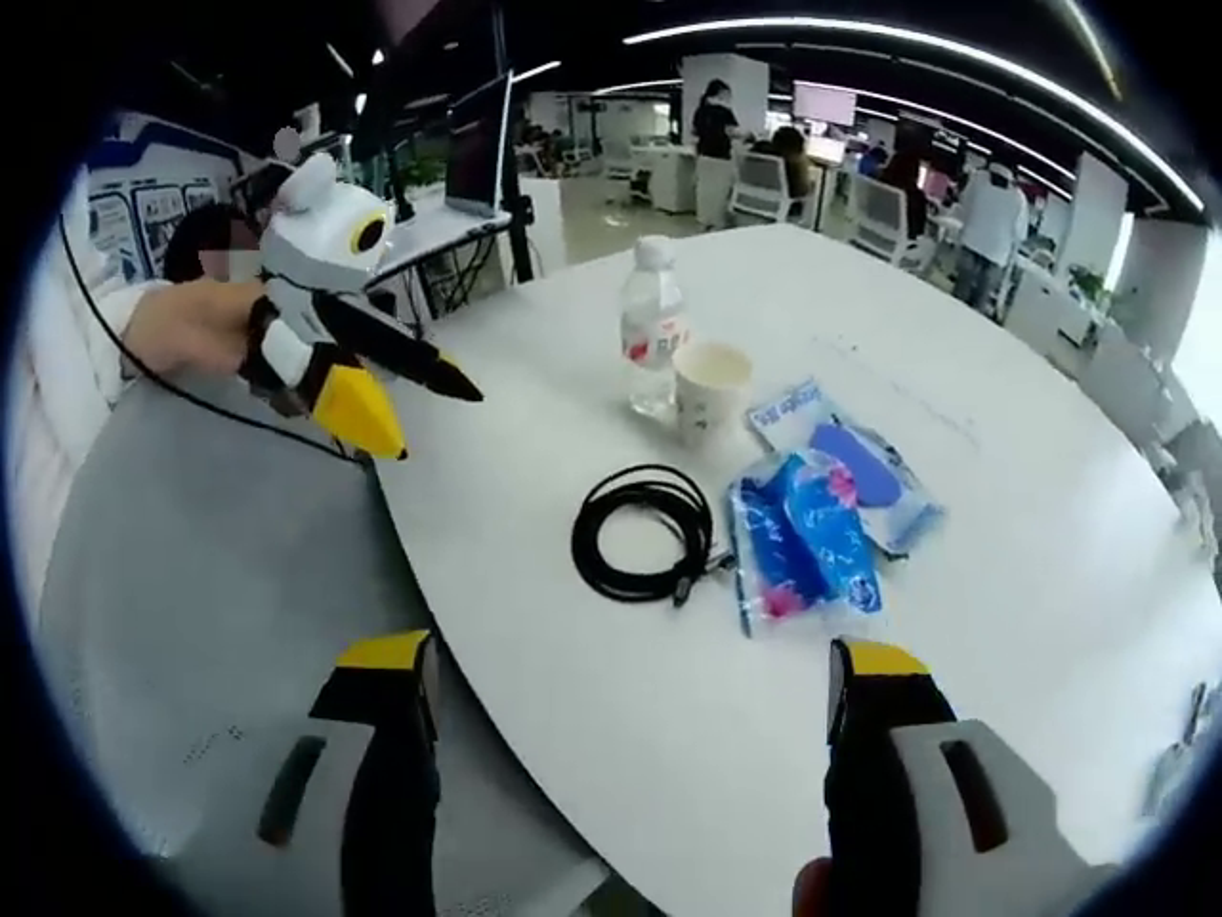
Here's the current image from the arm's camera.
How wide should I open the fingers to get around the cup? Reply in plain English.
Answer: I'd put it at 0.059m.
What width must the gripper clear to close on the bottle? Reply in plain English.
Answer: Roughly 0.058m.
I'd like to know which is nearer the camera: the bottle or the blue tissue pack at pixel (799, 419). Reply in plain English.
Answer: That's the bottle.
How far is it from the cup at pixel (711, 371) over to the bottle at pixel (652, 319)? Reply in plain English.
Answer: ~0.069m
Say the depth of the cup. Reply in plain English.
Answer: It's about 0.344m away.
